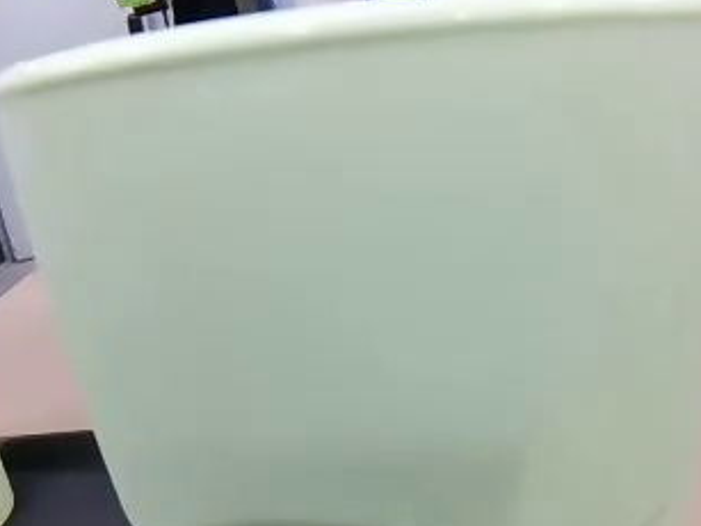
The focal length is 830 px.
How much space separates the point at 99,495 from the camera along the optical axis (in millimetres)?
345

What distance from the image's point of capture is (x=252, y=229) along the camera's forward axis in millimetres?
62

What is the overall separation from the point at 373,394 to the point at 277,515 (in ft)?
0.06

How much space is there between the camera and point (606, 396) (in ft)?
0.22

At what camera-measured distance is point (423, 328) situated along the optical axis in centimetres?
6.3

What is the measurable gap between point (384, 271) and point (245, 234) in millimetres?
11

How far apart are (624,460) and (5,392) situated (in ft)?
1.59

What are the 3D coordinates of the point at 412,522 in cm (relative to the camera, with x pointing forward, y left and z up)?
(7.1, -0.5, -2.3)

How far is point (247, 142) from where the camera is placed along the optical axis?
5.9cm

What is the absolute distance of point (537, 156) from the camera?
0.06 meters

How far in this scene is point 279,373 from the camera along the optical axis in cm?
6.7

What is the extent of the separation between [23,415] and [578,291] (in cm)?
44.6

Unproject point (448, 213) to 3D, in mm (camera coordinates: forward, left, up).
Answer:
(60, -7, 4)

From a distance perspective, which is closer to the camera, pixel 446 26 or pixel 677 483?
pixel 446 26

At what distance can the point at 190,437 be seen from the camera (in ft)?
0.24

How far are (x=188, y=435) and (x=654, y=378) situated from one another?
0.136 feet

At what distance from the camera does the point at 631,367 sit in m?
0.07

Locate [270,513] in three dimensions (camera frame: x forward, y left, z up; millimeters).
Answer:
(73, 8, -23)
